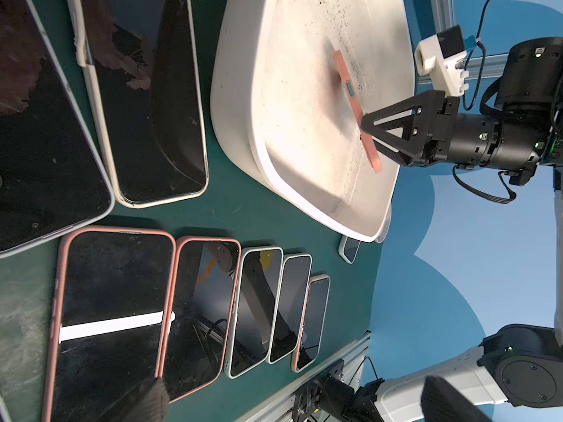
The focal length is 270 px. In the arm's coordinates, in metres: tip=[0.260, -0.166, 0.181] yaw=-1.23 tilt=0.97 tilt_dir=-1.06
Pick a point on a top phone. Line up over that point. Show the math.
Top phone: pixel (129, 9)
Going straight down, the gripper lands at: (103, 264)
Offset right in the image ≈ 0.046 m
Offset up in the image ≈ 0.149 m
Image right, in the arm's axes = (cos(yaw), sin(yaw)) = (cos(-1.23), sin(-1.23)) = (0.334, -0.942)
Image up, in the arm's axes = (-sin(yaw), cos(yaw)) = (0.942, 0.334)
Move = offset right × image right + offset up × image up = 0.046 × (0.334, -0.942) + 0.149 × (0.942, 0.334) = (0.156, 0.006) m
Goal = tip + move = (0.260, -0.166) + (0.156, 0.006) = (0.416, -0.160) m
Length of the move = √(0.156² + 0.006²) = 0.156 m
Lined up to begin with (within 0.02 m)? 0.156 ≥ 0.02, so no
